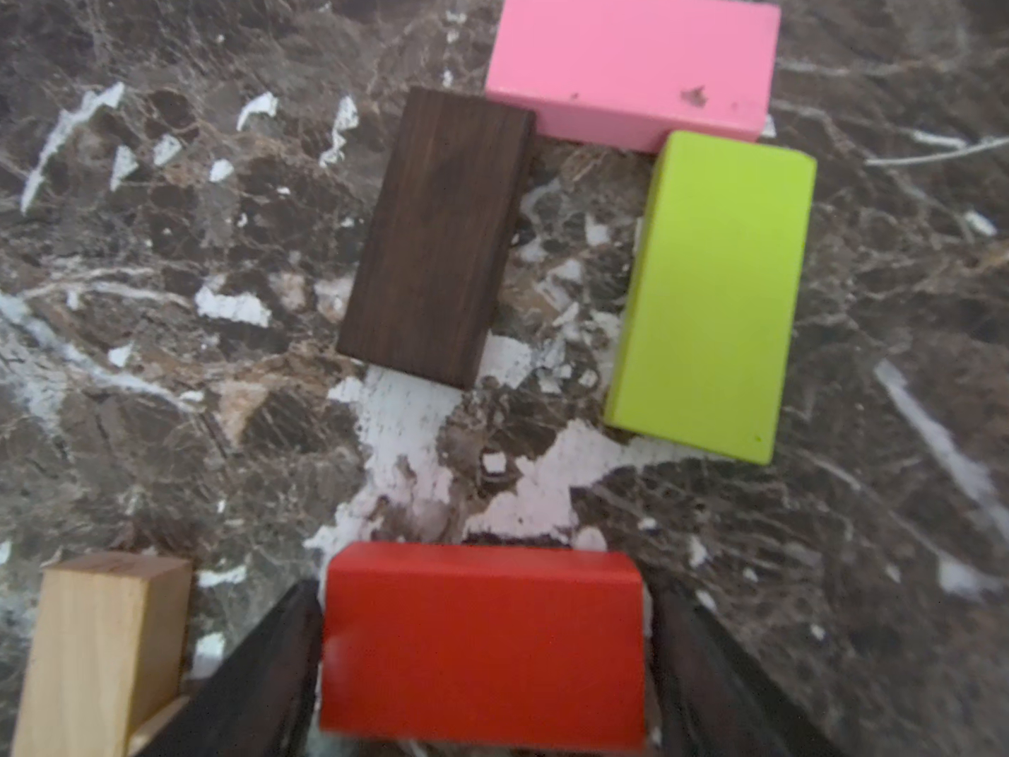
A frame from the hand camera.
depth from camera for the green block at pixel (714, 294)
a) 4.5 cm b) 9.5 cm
b)
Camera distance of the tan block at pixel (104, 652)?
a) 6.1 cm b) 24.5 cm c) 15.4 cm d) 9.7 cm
d)
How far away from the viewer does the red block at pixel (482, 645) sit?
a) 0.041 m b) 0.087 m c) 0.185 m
b)
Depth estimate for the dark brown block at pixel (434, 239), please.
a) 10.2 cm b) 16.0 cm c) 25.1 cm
a)
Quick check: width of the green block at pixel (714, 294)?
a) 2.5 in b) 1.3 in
b)
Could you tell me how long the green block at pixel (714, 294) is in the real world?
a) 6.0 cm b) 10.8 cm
a)
